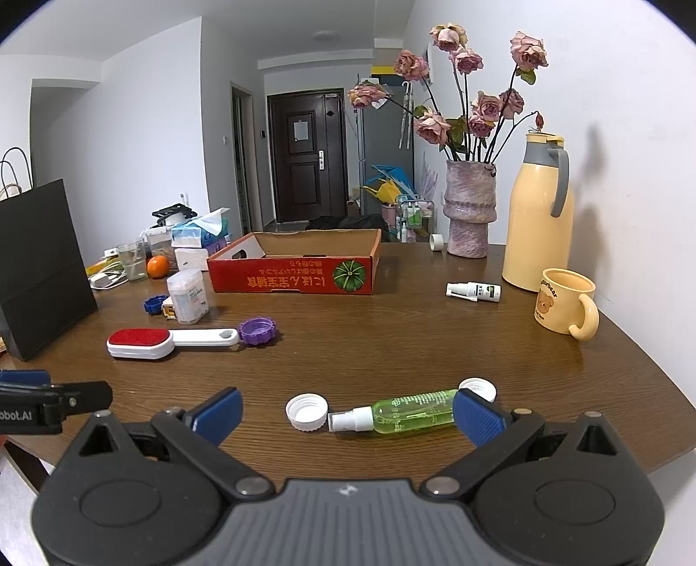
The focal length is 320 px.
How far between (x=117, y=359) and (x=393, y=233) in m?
2.26

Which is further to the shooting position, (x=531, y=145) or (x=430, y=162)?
(x=430, y=162)

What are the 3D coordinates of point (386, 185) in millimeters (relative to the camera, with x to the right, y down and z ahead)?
(347, -1176, 2789)

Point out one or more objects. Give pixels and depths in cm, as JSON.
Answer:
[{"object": "green spray bottle", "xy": [409, 412], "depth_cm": 28.7}, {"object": "dark door", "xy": [307, 157], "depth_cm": 456.0}]

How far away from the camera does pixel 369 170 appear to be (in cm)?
307.2

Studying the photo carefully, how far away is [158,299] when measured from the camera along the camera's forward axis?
1.884 feet

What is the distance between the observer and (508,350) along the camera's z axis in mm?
409

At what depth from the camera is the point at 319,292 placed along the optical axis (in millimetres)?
598

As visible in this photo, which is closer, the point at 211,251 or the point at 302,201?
the point at 211,251

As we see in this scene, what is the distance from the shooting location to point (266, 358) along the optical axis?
422 mm

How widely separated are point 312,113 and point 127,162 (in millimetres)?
2867

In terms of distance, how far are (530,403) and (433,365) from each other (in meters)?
0.13

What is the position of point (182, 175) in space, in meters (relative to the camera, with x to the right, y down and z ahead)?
(-1.607, -1.334, 2.624)

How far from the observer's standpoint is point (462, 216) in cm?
71.8

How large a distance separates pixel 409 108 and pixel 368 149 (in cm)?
61.0

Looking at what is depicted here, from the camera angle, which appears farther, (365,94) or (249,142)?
(249,142)

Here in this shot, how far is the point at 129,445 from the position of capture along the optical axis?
2.40 inches

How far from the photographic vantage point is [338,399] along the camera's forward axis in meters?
0.35
